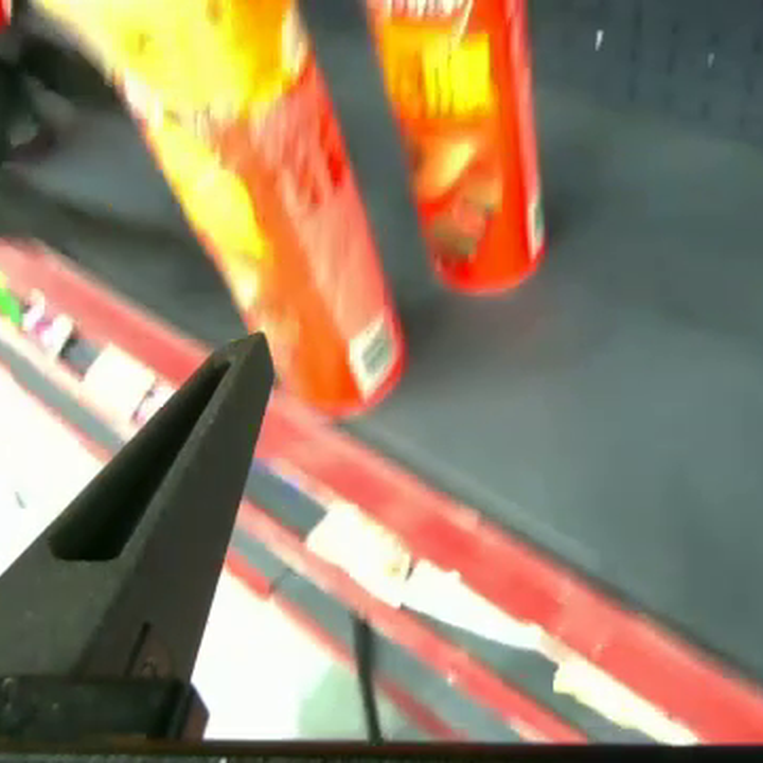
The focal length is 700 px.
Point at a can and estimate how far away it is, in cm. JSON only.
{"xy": [454, 56], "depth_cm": 27.6}
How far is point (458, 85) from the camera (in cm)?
28.6
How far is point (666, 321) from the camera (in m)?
0.341
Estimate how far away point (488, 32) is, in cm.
27.2
